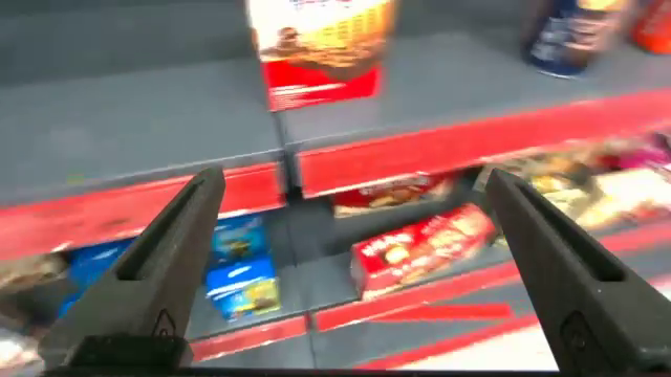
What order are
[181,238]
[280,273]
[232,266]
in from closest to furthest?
[181,238] < [232,266] < [280,273]

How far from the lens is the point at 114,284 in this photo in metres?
0.08

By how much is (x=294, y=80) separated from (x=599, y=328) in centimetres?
26.0

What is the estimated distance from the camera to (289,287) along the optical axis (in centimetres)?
66.5

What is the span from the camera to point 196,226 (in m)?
0.10

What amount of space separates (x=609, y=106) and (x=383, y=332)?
864mm

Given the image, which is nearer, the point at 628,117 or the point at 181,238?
the point at 181,238

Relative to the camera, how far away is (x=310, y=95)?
30.1 cm

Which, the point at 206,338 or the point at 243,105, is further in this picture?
the point at 206,338

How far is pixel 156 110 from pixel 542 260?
12.57 inches

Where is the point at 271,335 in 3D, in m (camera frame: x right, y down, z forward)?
(-0.120, 0.282, 0.648)

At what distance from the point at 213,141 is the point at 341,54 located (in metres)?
0.13

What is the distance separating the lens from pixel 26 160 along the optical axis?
10.64 inches

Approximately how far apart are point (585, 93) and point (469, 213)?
0.34 m

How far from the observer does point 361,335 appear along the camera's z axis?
1006mm

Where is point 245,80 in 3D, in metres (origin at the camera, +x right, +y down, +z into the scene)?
(-0.087, -0.106, 0.335)

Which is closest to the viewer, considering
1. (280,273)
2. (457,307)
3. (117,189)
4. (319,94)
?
(117,189)

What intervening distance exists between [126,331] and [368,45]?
264 mm

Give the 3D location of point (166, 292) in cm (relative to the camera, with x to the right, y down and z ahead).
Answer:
(-4.0, 2.5, 8.0)

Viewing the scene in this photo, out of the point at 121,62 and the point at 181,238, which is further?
the point at 121,62

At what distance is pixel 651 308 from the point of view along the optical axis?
0.07 metres

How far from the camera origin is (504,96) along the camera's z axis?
32.1 centimetres

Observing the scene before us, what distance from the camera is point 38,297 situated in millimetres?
620
